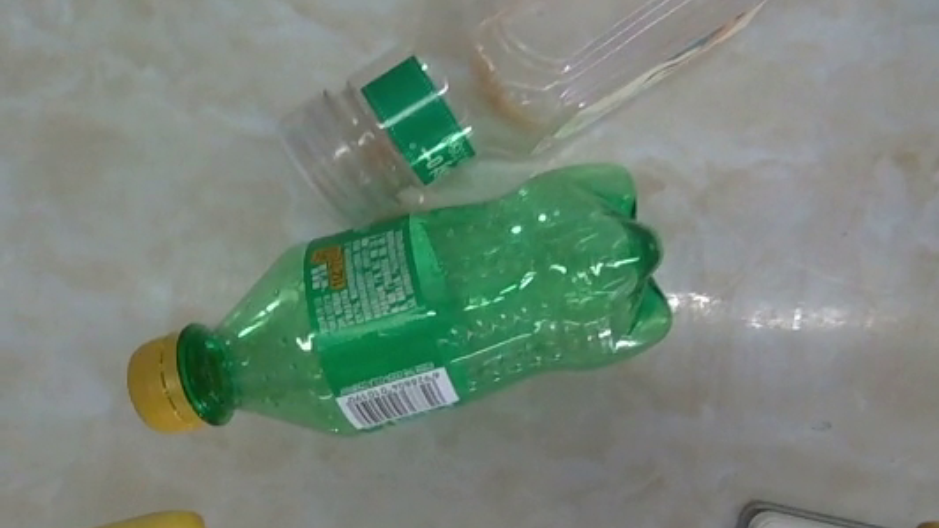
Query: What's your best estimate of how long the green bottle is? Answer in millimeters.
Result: approx. 161 mm
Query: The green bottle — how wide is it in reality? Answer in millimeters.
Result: approx. 54 mm
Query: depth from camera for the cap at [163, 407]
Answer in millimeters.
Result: approx. 202 mm
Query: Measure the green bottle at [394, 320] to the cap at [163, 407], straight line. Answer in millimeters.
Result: approx. 78 mm
